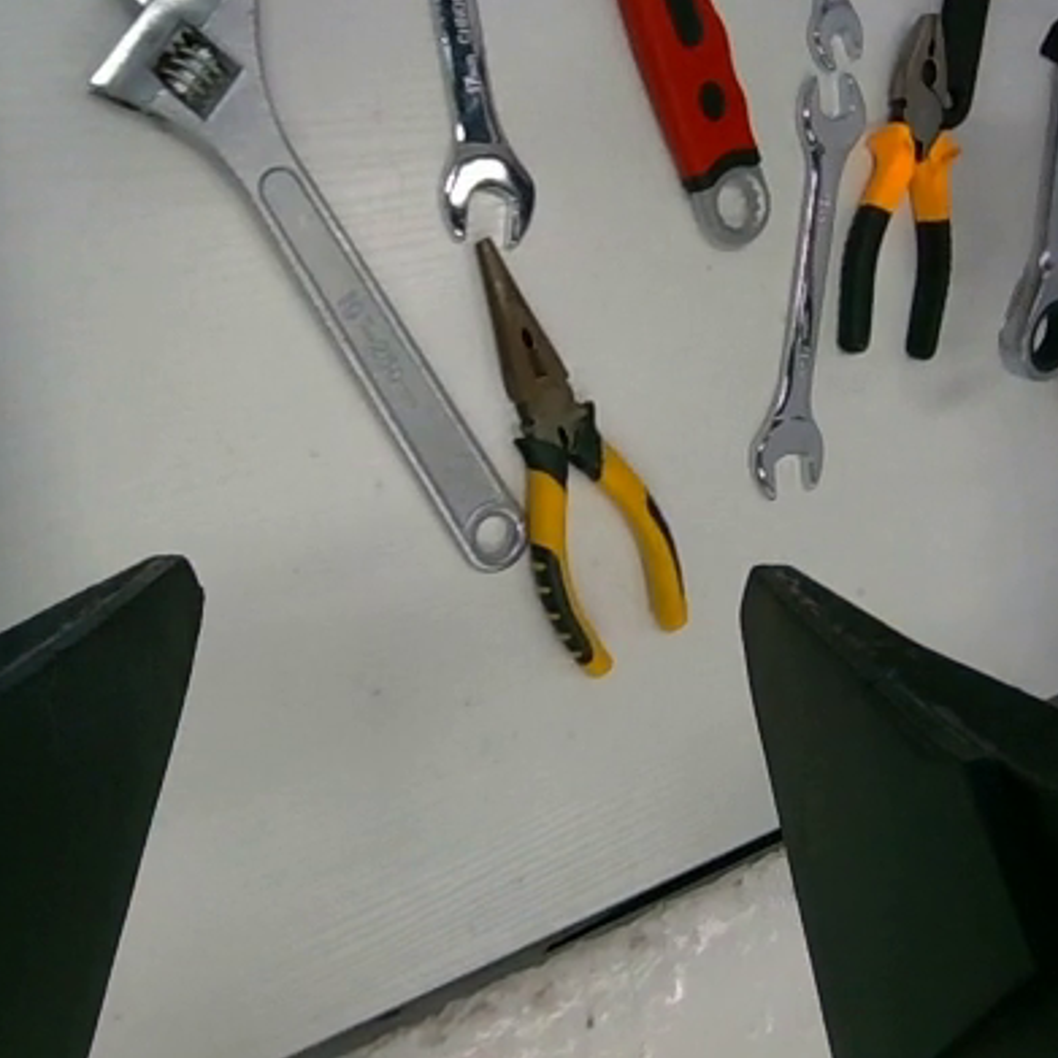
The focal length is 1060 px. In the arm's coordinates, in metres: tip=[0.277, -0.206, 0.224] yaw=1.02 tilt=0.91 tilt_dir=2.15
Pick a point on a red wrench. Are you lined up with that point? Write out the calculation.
Red wrench: at (677, 1)
Spot straight below the gripper: (180, 465)
Error right in the picture ≈ 0.167 m
Error up in the picture ≈ 0.159 m
Picture right, in the arm's axes = (cos(yaw), sin(yaw)) = (cos(1.02), sin(1.02)) = (0.523, 0.852)
Picture up, in the arm's axes = (-sin(yaw), cos(yaw)) = (-0.852, 0.523)
Move = error right × picture right + error up × picture up = 0.167 × (0.523, 0.852) + 0.159 × (-0.852, 0.523) = (-0.048, 0.225) m
New position = tip + move = (0.277, -0.206) + (-0.048, 0.225) = (0.229, 0.019) m
Distance to move = √((-0.048)² + 0.225²) = 0.230 m
Lined up (within 0.02 m)? 0.230 ≥ 0.02, so no
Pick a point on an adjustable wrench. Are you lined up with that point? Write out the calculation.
Adjustable wrench: at (304, 244)
Spot straight below the gripper: (180, 465)
Error right in the picture ≈ 0.037 m
Error up in the picture ≈ 0.068 m
Picture right, in the arm's axes = (cos(yaw), sin(yaw)) = (cos(1.02), sin(1.02)) = (0.523, 0.852)
Picture up, in the arm's axes = (-sin(yaw), cos(yaw)) = (-0.852, 0.523)
Move = error right × picture right + error up × picture up = 0.037 × (0.523, 0.852) + 0.068 × (-0.852, 0.523) = (-0.039, 0.067) m
New position = tip + move = (0.277, -0.206) + (-0.039, 0.067) = (0.238, -0.139) m
Distance to move = √((-0.039)² + 0.067²) = 0.078 m
Lined up (within 0.02 m)? 0.078 ≥ 0.02, so no
